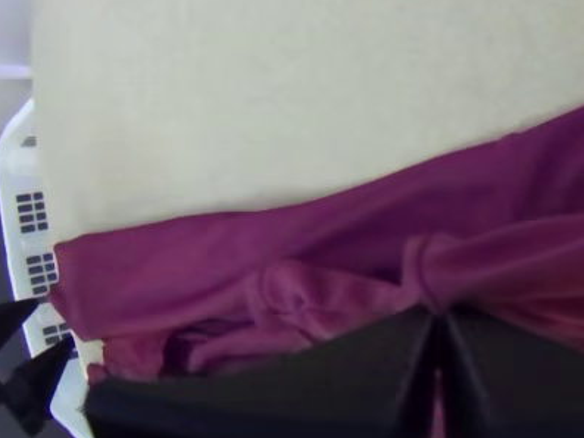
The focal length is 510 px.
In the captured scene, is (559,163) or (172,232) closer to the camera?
(559,163)

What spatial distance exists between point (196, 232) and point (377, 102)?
156mm

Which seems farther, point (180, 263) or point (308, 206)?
point (180, 263)

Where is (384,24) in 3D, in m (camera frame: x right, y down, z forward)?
(0.039, -0.088, 0.213)

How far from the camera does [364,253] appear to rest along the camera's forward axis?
0.223 metres

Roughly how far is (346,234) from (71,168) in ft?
1.358

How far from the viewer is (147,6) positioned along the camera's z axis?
0.363m

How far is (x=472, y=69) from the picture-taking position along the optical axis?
18.7 cm

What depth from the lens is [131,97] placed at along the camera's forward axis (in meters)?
0.395

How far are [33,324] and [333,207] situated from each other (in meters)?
0.959

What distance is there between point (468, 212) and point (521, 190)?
0.079ft

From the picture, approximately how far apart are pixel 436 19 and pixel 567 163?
8.4 cm

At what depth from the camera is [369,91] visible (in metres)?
0.226

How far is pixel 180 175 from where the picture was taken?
35.5cm

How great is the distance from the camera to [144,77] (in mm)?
375

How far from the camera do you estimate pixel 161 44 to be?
0.352 metres

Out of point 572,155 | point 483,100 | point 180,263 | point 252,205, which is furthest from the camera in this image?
point 180,263

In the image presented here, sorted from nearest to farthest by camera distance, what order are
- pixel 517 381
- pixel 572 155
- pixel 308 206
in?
pixel 517 381 < pixel 572 155 < pixel 308 206

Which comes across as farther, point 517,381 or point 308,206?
point 308,206

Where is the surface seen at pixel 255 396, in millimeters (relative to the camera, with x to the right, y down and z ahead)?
(-5, 18, 50)

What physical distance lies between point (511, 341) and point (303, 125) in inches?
8.02

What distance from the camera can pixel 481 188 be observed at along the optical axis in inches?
7.16

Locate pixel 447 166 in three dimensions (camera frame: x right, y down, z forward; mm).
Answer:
(62, -21, 194)
